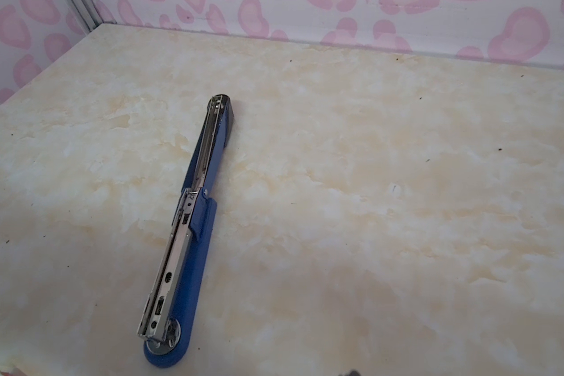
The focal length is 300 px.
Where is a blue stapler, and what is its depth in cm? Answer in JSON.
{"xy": [172, 298], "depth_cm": 24.3}
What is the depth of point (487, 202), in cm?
26.9
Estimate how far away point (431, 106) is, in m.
0.34
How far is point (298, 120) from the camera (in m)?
0.37
